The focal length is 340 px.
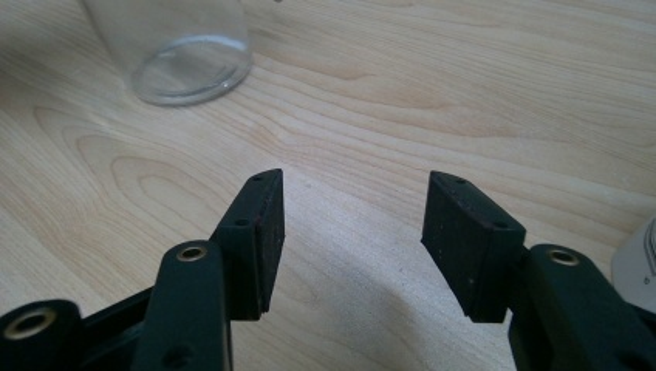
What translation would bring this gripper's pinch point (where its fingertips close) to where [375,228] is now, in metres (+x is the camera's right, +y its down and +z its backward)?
(0.011, 0.011, -0.028)

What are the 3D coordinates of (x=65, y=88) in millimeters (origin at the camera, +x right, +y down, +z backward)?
(-161, -59, -205)

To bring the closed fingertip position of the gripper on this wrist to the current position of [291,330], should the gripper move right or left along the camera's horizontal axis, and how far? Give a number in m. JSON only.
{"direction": "left", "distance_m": 0.021}

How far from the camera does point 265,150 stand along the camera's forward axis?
16.9cm

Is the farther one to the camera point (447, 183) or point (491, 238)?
point (447, 183)

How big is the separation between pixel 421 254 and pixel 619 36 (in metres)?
0.220

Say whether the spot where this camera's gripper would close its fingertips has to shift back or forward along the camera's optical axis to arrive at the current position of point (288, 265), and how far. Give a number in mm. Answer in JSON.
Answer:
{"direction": "forward", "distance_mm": 20}

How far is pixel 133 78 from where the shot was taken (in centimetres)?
17.6

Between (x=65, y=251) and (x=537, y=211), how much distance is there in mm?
200

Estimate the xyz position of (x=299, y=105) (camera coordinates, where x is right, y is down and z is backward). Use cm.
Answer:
(-1.6, -4.5, -18.9)

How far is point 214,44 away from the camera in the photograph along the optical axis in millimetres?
173

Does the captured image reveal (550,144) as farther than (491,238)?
Yes

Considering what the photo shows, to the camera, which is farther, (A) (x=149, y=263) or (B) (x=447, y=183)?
(A) (x=149, y=263)

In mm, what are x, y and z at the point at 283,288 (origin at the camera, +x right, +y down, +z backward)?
(-16, 39, -126)

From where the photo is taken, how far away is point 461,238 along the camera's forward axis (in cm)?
8.1

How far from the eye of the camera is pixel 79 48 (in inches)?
9.17

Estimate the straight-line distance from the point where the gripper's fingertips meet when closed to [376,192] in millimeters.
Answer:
42

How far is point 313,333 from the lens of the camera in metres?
0.116

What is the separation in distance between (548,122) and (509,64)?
0.053 metres

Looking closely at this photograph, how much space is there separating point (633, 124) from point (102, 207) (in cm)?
26.4

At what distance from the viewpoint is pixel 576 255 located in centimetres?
6.7

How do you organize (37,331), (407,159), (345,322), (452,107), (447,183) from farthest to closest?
(452,107) → (407,159) → (345,322) → (447,183) → (37,331)

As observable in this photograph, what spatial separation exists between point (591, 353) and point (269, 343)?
9.4cm

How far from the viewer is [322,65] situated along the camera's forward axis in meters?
0.211

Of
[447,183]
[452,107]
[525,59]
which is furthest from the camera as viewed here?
[525,59]

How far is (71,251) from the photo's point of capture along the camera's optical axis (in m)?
0.138

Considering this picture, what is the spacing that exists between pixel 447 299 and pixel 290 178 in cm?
8.4
